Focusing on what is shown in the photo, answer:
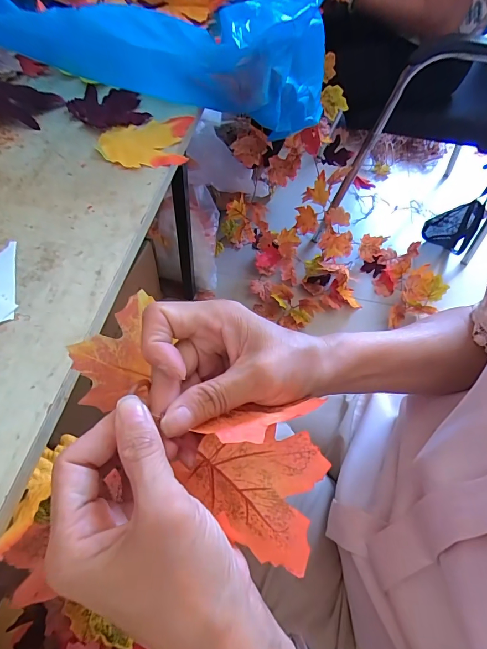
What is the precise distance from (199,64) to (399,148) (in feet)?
5.316

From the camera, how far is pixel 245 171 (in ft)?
3.681

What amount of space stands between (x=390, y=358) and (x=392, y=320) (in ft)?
3.202

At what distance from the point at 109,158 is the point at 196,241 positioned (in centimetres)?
79.3

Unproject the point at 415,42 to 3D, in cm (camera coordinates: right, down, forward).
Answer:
(44.0, -72.4, 94.2)

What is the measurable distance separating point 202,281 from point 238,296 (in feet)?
0.426

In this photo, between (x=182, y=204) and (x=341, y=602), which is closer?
(x=341, y=602)

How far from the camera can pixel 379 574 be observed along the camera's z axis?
273mm

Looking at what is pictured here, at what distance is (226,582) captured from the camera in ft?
0.474

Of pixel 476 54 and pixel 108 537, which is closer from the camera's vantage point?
pixel 108 537

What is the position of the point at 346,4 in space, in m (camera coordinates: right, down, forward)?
(0.224, -0.701, 0.803)

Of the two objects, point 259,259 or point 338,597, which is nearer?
point 338,597

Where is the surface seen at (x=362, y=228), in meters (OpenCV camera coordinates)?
(0.487, -0.396, 1.509)

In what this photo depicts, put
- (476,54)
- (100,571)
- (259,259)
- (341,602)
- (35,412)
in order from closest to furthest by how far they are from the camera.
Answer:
(100,571), (35,412), (341,602), (476,54), (259,259)

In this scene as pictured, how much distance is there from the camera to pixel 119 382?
234mm

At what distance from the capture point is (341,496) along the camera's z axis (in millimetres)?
337

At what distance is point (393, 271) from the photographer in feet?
4.240

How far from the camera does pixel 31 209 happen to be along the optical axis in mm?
314

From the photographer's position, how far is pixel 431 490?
221mm

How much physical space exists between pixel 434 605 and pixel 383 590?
44 millimetres

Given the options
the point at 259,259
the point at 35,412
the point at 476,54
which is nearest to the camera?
the point at 35,412

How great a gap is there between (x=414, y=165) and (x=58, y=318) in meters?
1.880

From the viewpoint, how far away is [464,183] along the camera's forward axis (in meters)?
1.713
